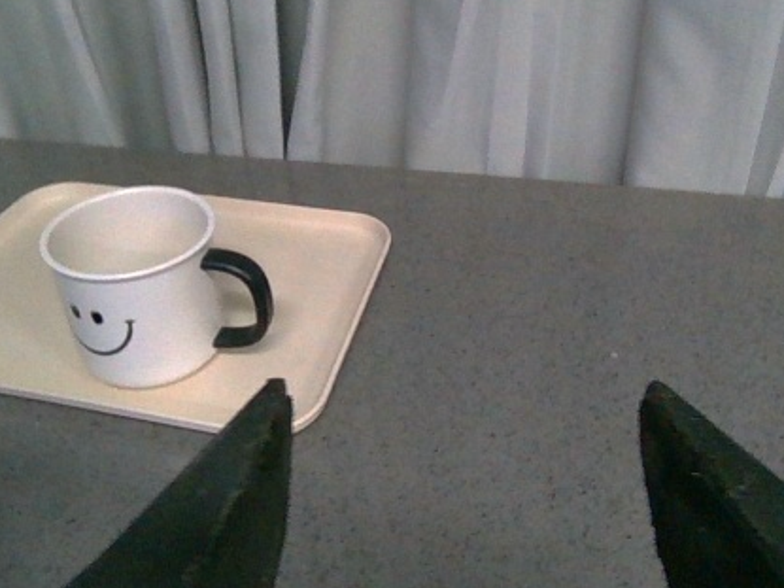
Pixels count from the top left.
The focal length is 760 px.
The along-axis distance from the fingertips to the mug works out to 32.8 centimetres.
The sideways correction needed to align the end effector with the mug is 18.3 centimetres left.
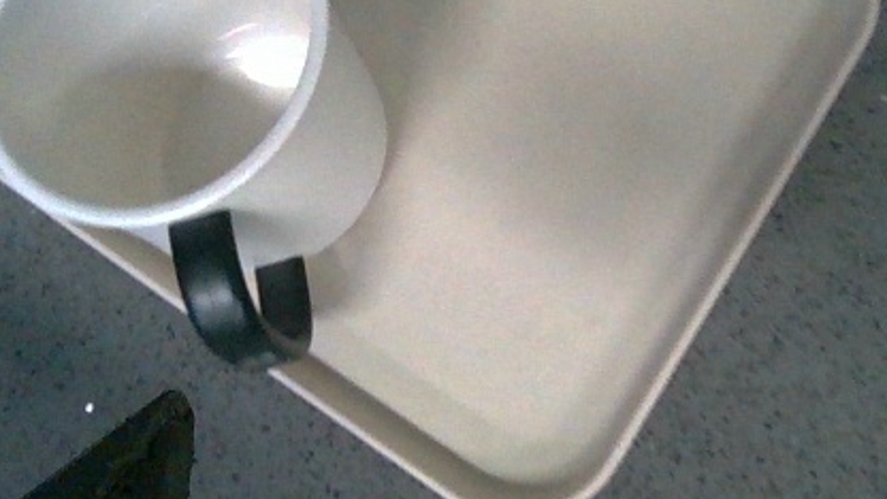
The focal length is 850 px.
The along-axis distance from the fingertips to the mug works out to 20.2 centimetres.
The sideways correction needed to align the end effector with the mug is 11.4 centimetres left.
